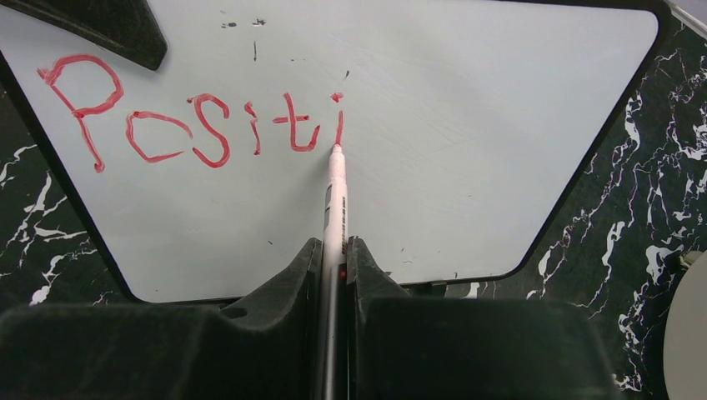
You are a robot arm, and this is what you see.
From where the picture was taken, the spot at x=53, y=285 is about 26.6 cm away.
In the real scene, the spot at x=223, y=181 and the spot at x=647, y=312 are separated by 41.2 cm, point to point.
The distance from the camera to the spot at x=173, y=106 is 16.5 cm.
